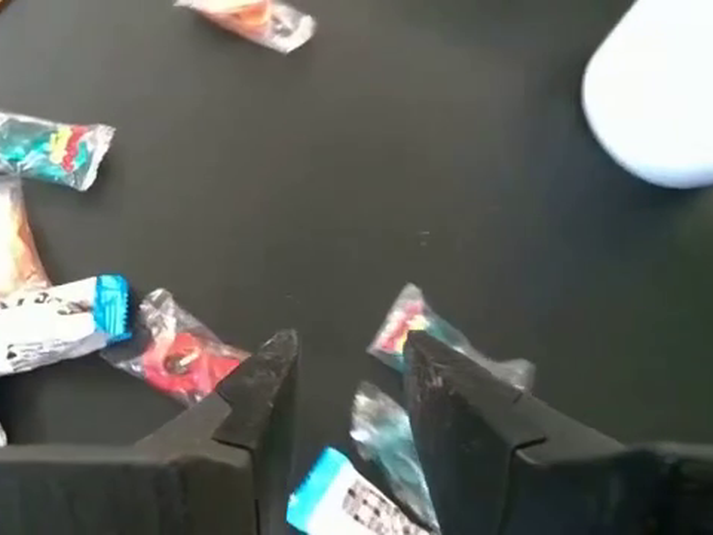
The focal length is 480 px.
Straight-line distance, the black table mat at (430, 164) to the spot at pixel (134, 97): seventeen centimetres.
The z-distance from the camera to the black table mat at (430, 164) is twenty-eight centimetres.
The distance from the camera to the spot at pixel (134, 97) comes out to twenty-five centimetres.
The camera sees the spot at pixel (357, 122) at a depth of twenty-seven centimetres.
The spot at pixel (581, 459) is at a depth of five centimetres.
